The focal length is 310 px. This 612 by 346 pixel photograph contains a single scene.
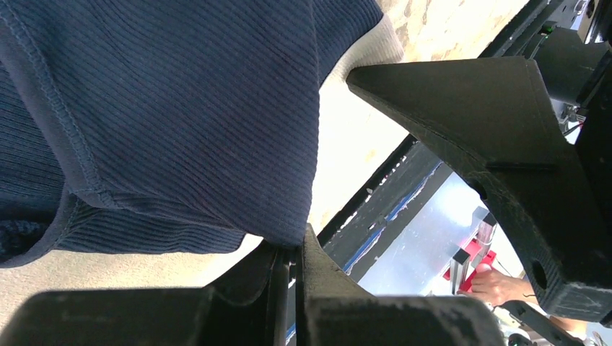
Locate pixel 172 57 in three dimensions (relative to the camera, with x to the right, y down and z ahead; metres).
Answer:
(-0.041, -0.034, 0.091)

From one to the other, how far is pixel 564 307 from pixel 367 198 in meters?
0.186

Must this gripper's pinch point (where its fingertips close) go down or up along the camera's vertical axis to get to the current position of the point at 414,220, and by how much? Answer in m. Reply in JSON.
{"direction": "down", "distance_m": 0.028}

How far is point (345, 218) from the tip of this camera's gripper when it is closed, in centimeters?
11.2

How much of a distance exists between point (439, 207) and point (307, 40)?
0.362 meters

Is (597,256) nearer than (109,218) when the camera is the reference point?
Yes

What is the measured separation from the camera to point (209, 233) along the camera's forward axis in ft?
0.451

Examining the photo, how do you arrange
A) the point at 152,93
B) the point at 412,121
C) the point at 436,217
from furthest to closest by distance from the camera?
the point at 436,217 → the point at 412,121 → the point at 152,93

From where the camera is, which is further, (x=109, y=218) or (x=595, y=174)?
(x=109, y=218)

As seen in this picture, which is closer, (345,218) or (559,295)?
(559,295)

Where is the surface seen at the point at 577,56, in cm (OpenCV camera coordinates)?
(23.9, -10.5, 27.6)

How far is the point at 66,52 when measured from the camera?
0.083 meters

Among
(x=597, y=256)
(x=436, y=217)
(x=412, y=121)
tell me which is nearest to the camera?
(x=597, y=256)

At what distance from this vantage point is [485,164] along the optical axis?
9.2 centimetres

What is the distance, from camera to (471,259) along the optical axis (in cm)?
73.7

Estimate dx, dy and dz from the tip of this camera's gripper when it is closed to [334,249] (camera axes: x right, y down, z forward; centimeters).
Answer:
(2.8, 3.9, 11.5)

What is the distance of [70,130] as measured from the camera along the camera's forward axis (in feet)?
0.283

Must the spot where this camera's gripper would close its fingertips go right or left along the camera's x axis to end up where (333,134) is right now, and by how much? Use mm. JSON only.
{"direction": "right", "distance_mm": 21}

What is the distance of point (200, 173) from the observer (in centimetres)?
9.9

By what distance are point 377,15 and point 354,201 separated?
148mm

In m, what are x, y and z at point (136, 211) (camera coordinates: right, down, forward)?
(-0.056, 0.012, 0.100)

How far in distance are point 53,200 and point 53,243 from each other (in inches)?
0.54

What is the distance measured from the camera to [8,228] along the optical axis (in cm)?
9.3

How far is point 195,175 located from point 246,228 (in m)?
0.024

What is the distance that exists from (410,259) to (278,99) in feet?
1.316

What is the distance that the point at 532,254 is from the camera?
8.1cm

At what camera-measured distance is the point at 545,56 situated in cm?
29.1
